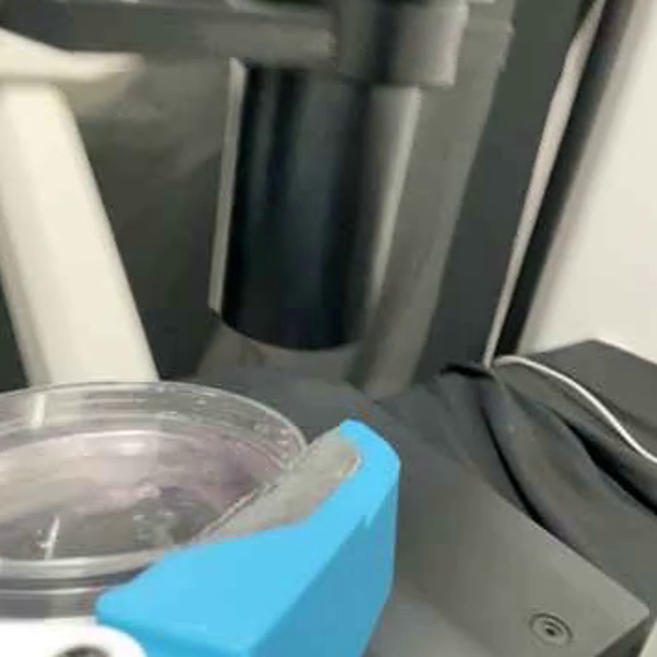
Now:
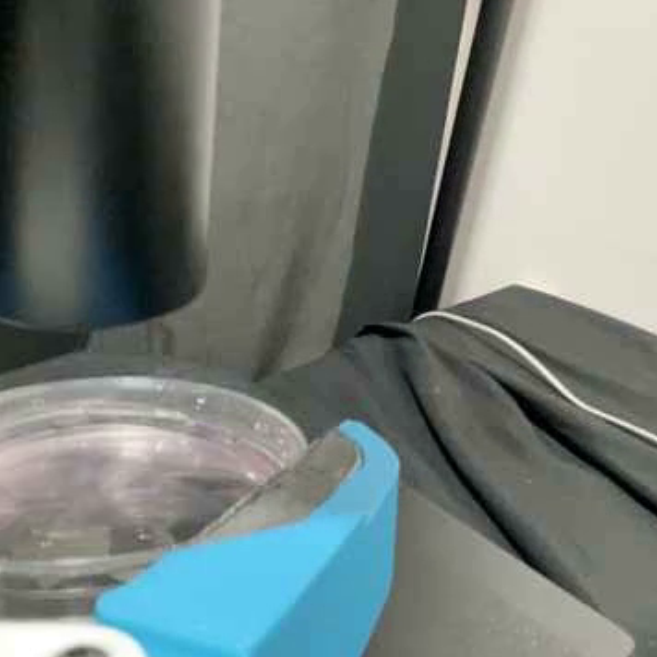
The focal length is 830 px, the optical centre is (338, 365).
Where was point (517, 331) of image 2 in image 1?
[592, 382]
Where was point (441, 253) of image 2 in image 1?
[524, 306]
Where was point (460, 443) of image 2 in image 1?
[528, 477]
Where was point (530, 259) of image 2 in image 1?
[609, 316]
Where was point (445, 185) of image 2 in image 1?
[533, 242]
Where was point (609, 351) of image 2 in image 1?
out of view
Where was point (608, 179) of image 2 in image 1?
out of view
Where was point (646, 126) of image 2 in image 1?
out of view
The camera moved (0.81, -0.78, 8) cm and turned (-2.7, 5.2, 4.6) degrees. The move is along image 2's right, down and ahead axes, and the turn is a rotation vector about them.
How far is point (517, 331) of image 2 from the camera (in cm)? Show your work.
In image 1: (592, 382)
Lens distortion: small
With the camera's turn undone = (592, 382) rotated by (2.7, -5.2, -4.6) degrees = (511, 326)
Shift in x = 511 - 517 = -6 px, too small to triangulate
Depth by eye ≈ 74.9 cm
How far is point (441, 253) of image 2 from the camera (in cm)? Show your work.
In image 1: (524, 306)
Lens distortion: small
With the camera's turn undone = (524, 306) rotated by (2.7, -5.2, -4.6) degrees = (440, 256)
Shift in y = 256 - 253 = 3 px, too small to triangulate
Depth by eye ≈ 94.8 cm
